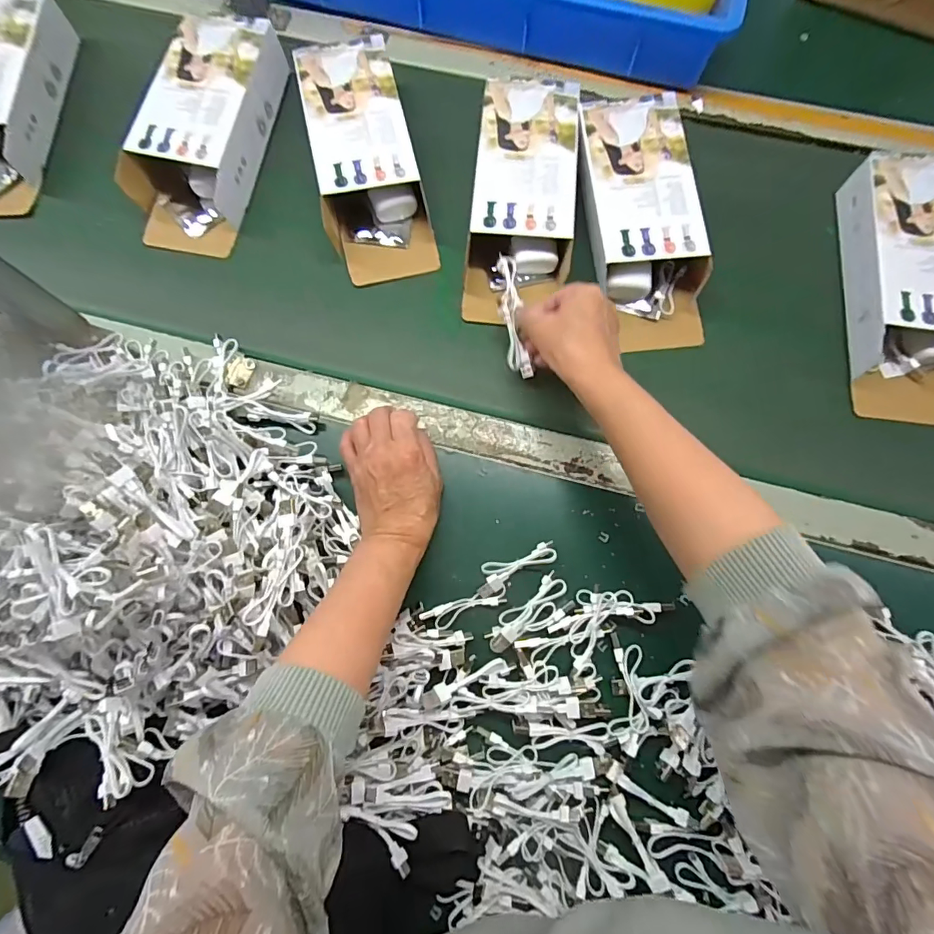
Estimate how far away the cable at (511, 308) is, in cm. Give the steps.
Endpoints: (501, 255), (523, 379)
True span ≈ 11.9 cm
Span in the image = √((523 - 501)² + (379 - 255)²) = 126 px
Focal length ≈ 480 px
Depth = focal length × true span / span in the image = 480 × 11.9 / 126 = 45.3 cm
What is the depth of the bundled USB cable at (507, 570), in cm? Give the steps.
Endpoints: (476, 592), (555, 550)
True span ≈ 7.8 cm
Span in the image = √((555 - 476)² + (592 - 550)²) = 89 px
Depth = focal length × true span / span in the image = 480 × 7.8 / 89 = 42.1 cm
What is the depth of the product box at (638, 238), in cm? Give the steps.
Endpoints: (624, 99), (668, 350)
True span ≈ 25.6 cm
Span in the image = √((668 - 624)² + (350 - 99)²) = 255 px
Depth = focal length × true span / span in the image = 480 × 25.6 / 255 = 48.2 cm
